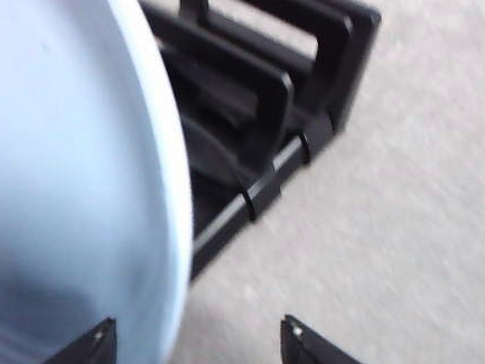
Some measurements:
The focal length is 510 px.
Which way should the end effector shift to line up with the blue plate located at column 1, row 164, left or right?

left

How much lateral travel brings the tool tip in line with the rack located at column 280, row 74? A rough figure will do.

right by 36mm

As viewed from the wrist camera, by how much is the blue plate located at column 1, row 164 above or below the gripper's line? A rough figure will do.

up by 32mm

Along the gripper's forward direction, how far do the fingertips have left to the rack located at column 280, row 74? A rough figure will do.

approximately 118mm

Give the along-axis distance from the fingertip plane to the blue plate located at column 1, row 164. A rough figure will do.

approximately 57mm

